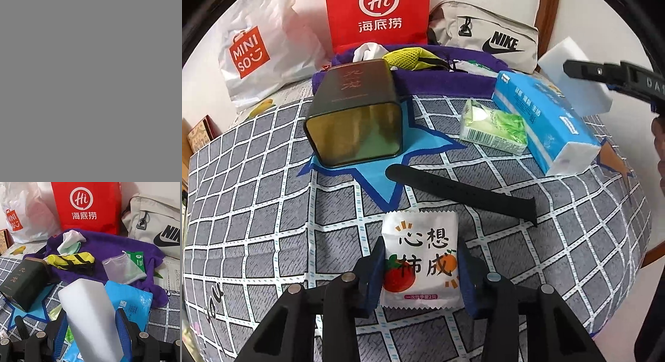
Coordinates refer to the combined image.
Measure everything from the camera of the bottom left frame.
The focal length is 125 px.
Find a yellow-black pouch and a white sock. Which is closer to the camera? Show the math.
Yellow-black pouch: at (71, 260), depth ≈ 28.1 cm
White sock: at (69, 240), depth ≈ 37.6 cm
Depths: 28.1 < 37.6
Closer: yellow-black pouch
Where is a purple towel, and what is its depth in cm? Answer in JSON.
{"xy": [110, 246], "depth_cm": 39.7}
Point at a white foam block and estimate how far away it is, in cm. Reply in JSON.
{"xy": [92, 319], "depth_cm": 10.0}
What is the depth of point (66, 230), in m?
0.449
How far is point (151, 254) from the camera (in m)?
0.313
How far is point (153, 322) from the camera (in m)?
0.211
